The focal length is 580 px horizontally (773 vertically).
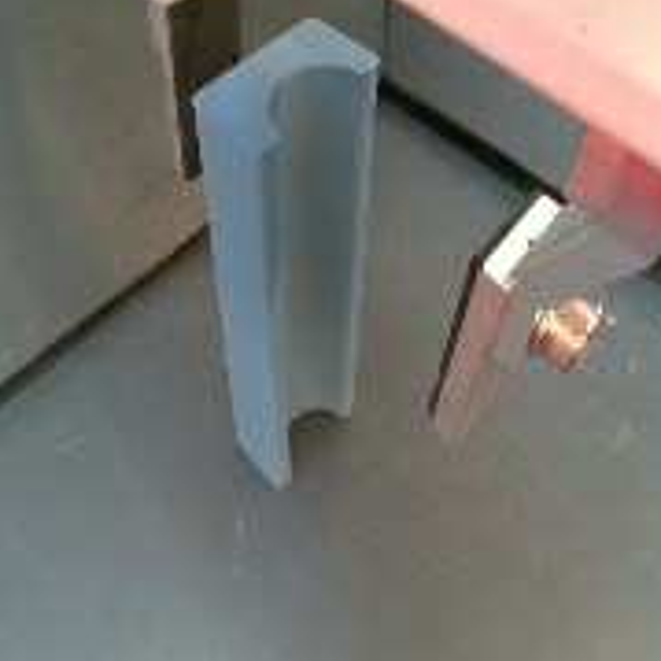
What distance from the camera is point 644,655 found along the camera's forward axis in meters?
0.169

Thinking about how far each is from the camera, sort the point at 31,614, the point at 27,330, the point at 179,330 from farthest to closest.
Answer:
the point at 179,330, the point at 27,330, the point at 31,614

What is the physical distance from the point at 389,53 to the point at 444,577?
205 mm

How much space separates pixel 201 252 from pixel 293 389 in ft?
0.255

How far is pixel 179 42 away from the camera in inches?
4.88

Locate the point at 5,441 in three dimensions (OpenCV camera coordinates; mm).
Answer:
(-117, 30, 197)

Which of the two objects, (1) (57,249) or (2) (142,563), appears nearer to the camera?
(2) (142,563)

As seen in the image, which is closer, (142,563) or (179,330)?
(142,563)

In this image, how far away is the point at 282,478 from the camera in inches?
7.46

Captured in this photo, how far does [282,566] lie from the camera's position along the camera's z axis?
0.178 m

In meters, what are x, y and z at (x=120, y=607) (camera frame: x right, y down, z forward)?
(-0.064, 0.064, 0.169)

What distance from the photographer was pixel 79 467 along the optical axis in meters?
0.192

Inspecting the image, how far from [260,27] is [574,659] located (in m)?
0.221

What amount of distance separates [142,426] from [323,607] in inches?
3.19

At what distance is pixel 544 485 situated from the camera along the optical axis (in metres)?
0.196

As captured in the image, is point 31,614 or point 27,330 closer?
point 31,614

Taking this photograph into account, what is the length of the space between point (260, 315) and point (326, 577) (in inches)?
2.74

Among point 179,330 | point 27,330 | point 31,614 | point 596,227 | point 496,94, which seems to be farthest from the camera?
point 496,94

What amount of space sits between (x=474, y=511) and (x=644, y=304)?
0.344 feet

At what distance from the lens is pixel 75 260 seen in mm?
215

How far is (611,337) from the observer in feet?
0.753

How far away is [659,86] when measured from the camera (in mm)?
66

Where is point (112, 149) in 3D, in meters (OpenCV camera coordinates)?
(-0.086, -0.053, 0.224)
